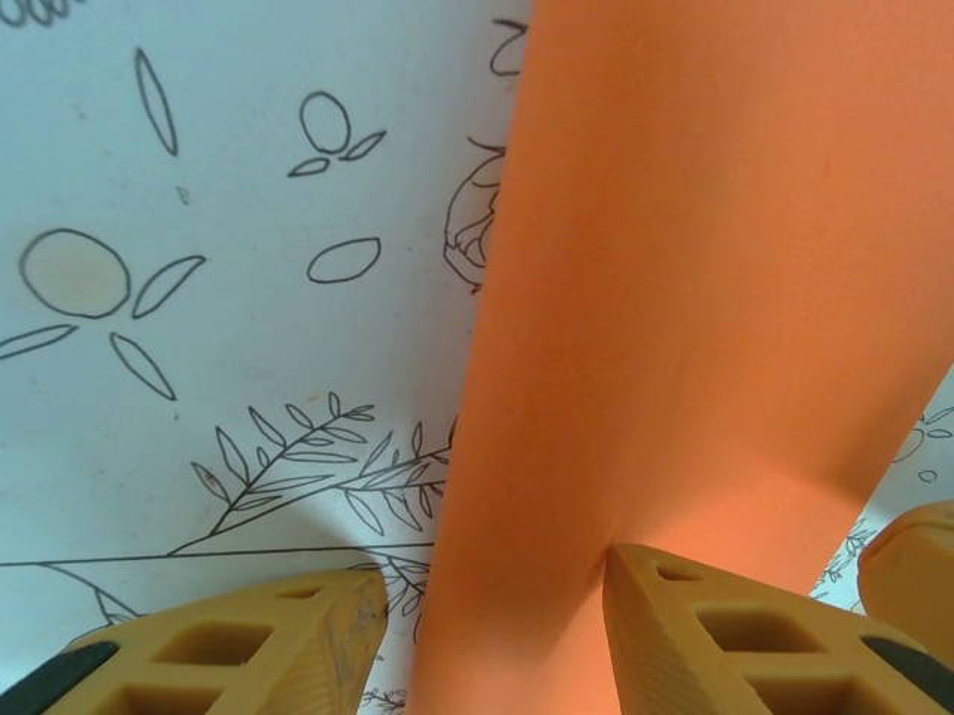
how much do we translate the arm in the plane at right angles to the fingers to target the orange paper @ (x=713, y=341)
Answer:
right 3.2 cm, then up 3.9 cm
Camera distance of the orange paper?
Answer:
roughly 8.1 cm
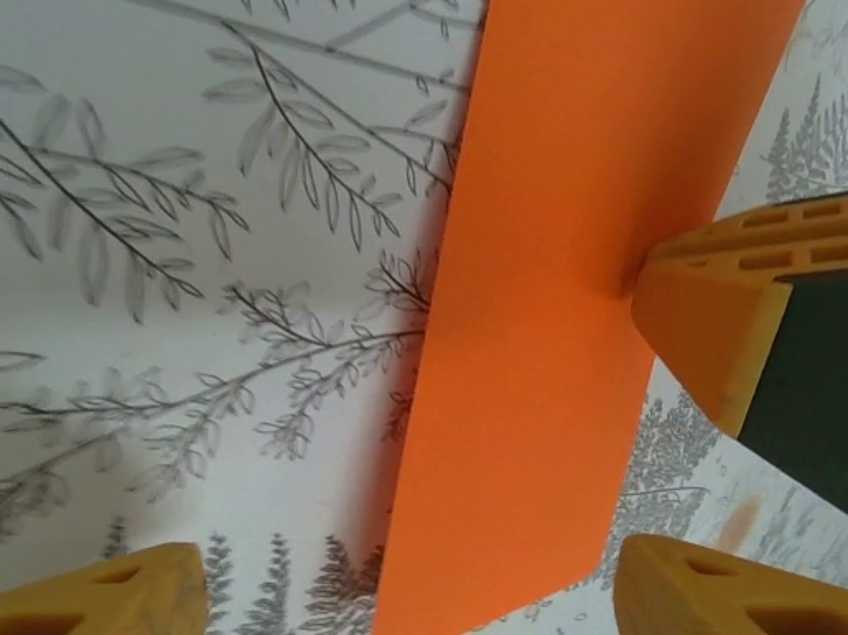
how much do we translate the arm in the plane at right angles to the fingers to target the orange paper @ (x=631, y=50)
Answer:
right 4.6 cm, then up 6.7 cm
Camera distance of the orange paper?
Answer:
roughly 13.2 cm
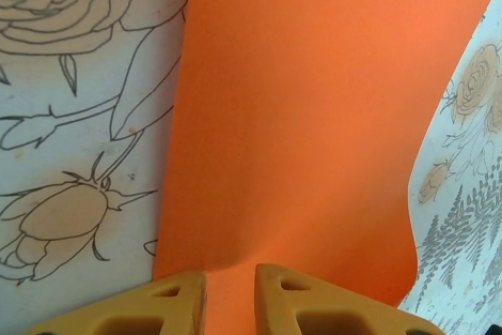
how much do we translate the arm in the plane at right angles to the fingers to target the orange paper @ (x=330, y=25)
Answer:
right 2.0 cm, then up 5.5 cm
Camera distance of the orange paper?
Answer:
roughly 8.3 cm
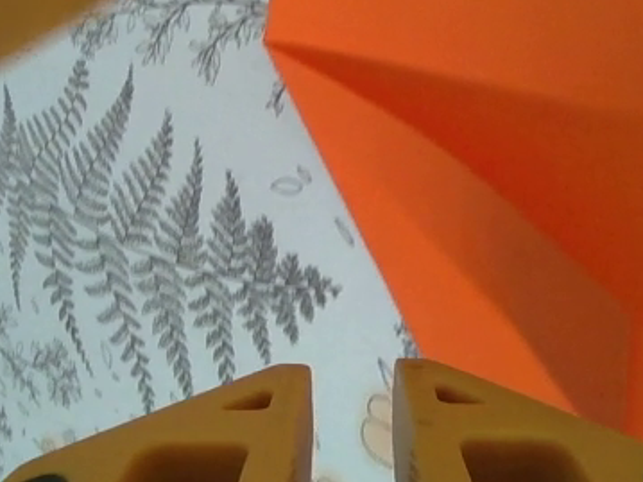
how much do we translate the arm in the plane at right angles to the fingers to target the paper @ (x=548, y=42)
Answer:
right 3.3 cm, then up 3.5 cm
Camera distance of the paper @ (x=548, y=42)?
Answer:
roughly 11.8 cm
